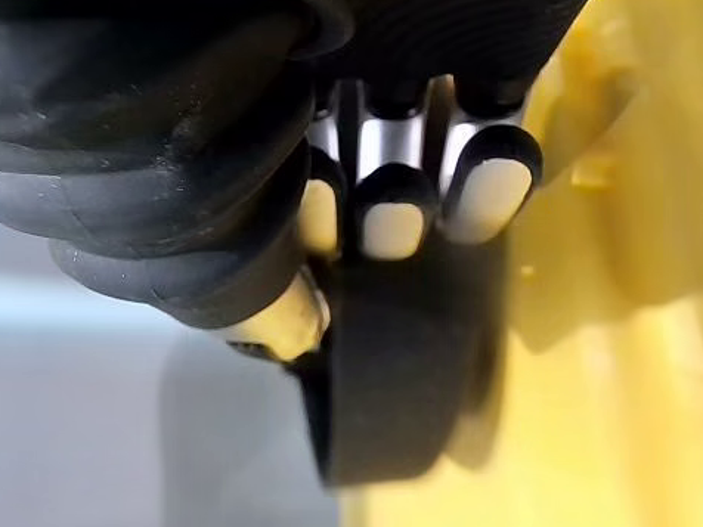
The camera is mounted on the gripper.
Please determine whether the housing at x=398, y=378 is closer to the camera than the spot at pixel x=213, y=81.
nope

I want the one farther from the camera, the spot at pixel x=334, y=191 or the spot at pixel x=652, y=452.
the spot at pixel x=652, y=452

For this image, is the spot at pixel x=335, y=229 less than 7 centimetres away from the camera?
nope

